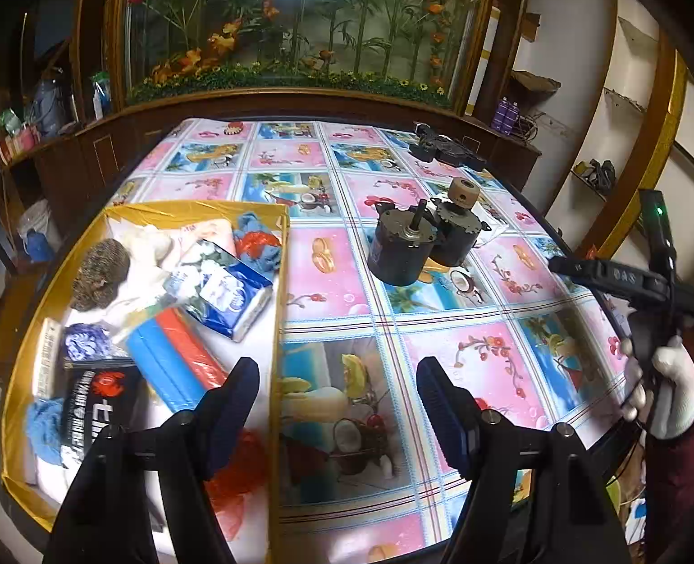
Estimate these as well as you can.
Q: Is the brown scrubber more distant from the camera than 13 cm?
A: Yep.
Q: What's the 3D distance the point at (180, 84) to the blue tissue pack at pixel (229, 299), in centimeters?
A: Approximately 133.7 cm.
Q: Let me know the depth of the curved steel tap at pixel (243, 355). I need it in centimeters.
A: I don't see any curved steel tap in this image.
Q: what depth is the point at (300, 199) at
I need it in centimeters.
A: The camera is 34.4 cm from the point at (300, 199).
Q: At what distance from the camera does the point at (445, 418) appear, in centimeters?
A: Looks like 8.1 cm.
